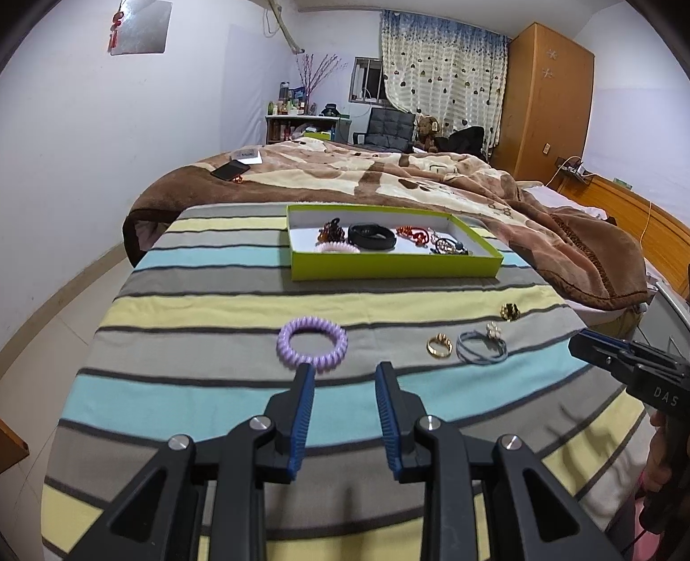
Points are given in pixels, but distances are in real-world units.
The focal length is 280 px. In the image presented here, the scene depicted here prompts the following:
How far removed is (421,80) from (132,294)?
2.874 meters

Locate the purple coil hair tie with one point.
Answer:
[312, 342]

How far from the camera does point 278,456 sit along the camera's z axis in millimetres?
64

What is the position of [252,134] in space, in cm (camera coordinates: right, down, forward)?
(-82.6, -133.5, 213.8)

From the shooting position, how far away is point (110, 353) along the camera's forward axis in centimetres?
16.1

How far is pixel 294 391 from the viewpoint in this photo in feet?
0.306

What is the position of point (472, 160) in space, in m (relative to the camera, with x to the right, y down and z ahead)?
(0.728, -0.701, 1.350)

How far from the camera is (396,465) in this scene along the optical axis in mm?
65

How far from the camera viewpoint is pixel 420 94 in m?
2.155

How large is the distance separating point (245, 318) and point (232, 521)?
196 mm

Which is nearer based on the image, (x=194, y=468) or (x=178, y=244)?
(x=194, y=468)

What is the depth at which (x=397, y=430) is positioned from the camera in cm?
7.4

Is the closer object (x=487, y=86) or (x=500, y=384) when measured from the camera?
(x=500, y=384)

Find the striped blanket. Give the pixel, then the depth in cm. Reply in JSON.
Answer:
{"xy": [204, 395], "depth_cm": 15.6}

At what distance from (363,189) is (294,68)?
2.485 metres

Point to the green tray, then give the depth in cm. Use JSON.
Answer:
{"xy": [391, 263], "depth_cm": 29.0}

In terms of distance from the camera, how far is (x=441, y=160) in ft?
4.533

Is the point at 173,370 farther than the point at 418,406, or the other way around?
the point at 173,370

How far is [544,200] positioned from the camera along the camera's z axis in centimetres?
124.4

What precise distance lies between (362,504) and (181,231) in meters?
0.398
